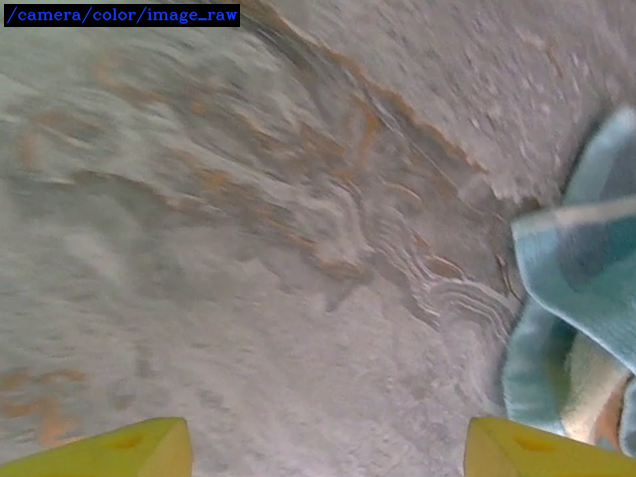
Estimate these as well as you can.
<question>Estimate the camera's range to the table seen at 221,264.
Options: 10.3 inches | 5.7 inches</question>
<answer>5.7 inches</answer>
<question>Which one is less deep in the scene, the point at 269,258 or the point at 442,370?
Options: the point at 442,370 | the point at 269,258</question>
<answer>the point at 269,258</answer>
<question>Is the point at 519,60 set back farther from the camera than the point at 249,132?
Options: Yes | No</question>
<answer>Yes</answer>
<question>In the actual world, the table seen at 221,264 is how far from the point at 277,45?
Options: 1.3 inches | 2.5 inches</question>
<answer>2.5 inches</answer>
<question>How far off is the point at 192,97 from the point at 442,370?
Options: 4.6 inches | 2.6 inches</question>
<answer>4.6 inches</answer>
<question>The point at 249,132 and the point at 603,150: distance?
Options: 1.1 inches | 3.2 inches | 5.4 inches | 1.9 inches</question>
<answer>5.4 inches</answer>
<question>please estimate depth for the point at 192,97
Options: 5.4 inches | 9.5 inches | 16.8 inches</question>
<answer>5.4 inches</answer>
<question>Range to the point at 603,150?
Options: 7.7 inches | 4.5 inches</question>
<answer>7.7 inches</answer>
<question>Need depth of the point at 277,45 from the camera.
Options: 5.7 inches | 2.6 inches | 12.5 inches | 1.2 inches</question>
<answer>5.7 inches</answer>
